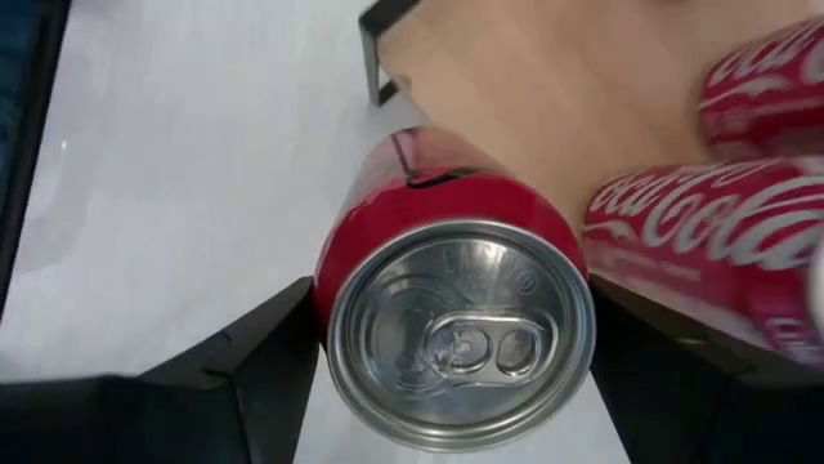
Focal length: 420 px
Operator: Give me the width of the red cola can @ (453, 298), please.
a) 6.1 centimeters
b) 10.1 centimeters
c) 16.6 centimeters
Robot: a)
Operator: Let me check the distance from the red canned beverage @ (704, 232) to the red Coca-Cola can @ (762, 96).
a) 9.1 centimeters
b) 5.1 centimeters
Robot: a)
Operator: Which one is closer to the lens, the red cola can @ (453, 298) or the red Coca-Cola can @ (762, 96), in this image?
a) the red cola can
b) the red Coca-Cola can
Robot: a)
